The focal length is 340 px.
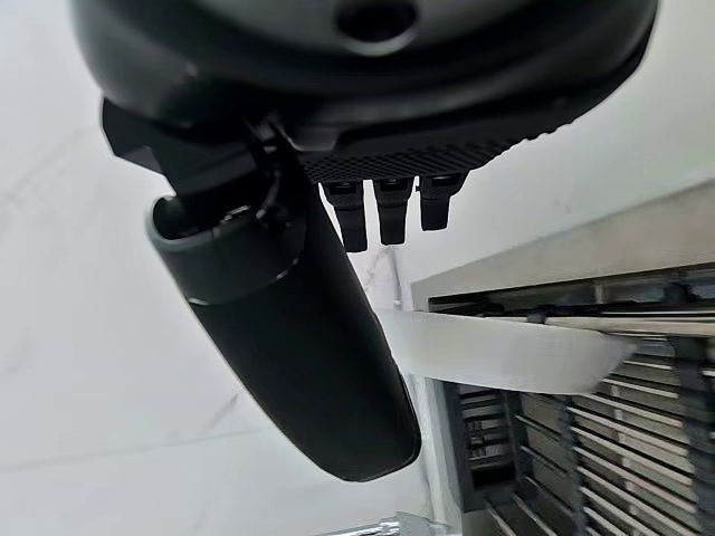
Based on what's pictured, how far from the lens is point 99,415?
0.492 metres

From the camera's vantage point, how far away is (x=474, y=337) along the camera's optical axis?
157mm

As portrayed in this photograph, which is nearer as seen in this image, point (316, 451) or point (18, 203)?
point (316, 451)

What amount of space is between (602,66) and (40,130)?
28.67 inches

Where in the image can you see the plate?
[504,348]

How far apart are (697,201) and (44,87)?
0.776 m

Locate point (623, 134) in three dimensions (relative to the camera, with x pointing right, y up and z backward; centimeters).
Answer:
(10.9, 5.9, -13.9)

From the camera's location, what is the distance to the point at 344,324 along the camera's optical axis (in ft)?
0.230

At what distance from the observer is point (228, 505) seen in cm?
50.1

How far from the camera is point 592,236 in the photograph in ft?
0.520

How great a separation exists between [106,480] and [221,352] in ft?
1.976

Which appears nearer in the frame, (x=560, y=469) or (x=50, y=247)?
(x=560, y=469)

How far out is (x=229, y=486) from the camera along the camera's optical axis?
503mm

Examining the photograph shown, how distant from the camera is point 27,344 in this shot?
49.4 centimetres

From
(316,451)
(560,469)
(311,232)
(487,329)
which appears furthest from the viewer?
(560,469)

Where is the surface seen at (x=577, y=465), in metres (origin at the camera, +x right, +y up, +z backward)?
(0.181, -0.154, -0.279)

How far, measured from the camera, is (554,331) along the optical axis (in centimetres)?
14.9

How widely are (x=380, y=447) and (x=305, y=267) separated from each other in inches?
2.10
